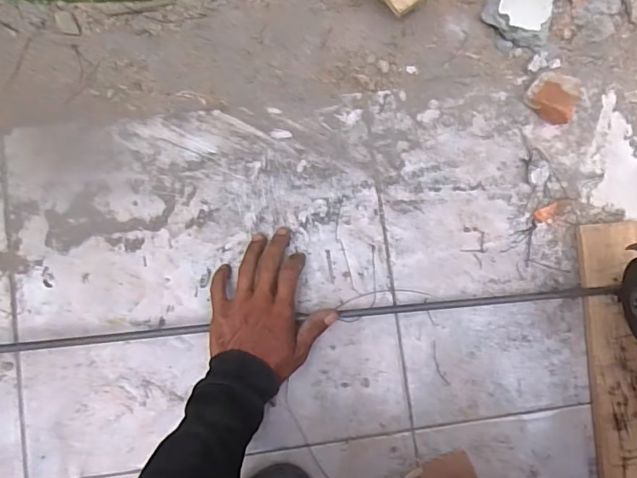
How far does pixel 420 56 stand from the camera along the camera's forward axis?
0.56 m

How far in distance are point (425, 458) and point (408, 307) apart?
15.9 centimetres

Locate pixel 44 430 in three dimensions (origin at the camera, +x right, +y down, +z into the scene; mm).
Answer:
(-280, 199, 518)

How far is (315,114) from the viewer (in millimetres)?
555

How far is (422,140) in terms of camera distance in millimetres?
546

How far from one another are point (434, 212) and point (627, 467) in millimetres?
335

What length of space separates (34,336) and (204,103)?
308 millimetres

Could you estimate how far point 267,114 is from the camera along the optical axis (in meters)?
0.56

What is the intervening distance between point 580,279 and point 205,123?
0.45 meters

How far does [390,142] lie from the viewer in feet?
1.80

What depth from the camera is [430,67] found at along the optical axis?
556 mm

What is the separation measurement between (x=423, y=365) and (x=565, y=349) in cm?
15.7

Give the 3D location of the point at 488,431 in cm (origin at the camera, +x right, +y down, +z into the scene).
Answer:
(18.1, 20.4, 49.8)

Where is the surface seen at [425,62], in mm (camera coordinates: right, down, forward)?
(124, -200, 559)

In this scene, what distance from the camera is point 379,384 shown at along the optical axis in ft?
1.68

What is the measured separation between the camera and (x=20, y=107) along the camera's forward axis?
574 mm

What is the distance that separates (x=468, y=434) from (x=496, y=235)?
8.50 inches

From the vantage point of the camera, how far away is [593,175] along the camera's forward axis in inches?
21.00

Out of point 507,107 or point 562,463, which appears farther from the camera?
point 507,107
